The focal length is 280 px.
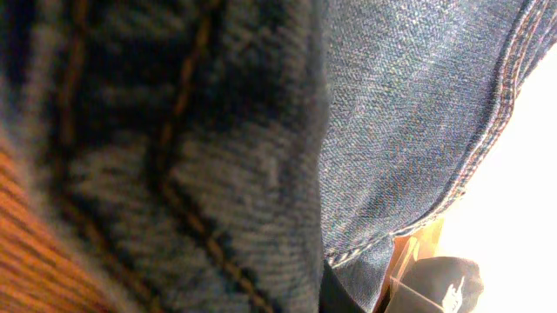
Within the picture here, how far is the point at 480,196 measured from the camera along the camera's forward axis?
1.904 feet

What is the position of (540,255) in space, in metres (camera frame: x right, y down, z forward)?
(0.538, 0.202, 0.576)

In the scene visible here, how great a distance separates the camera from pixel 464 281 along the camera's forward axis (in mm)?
317

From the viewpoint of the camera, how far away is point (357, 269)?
5.12 inches

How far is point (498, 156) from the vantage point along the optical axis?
503mm

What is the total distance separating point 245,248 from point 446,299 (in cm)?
34.9

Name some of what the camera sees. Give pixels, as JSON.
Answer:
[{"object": "denim", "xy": [374, 148]}]

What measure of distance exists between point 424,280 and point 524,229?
0.408 meters

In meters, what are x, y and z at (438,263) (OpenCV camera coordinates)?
(0.185, 0.125, 0.327)

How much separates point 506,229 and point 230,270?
74.1 centimetres

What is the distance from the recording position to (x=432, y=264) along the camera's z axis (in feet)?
1.079

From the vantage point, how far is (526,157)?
0.473 metres

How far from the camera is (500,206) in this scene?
564 mm

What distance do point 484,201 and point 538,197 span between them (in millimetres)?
90

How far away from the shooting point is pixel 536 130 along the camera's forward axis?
43.8 cm
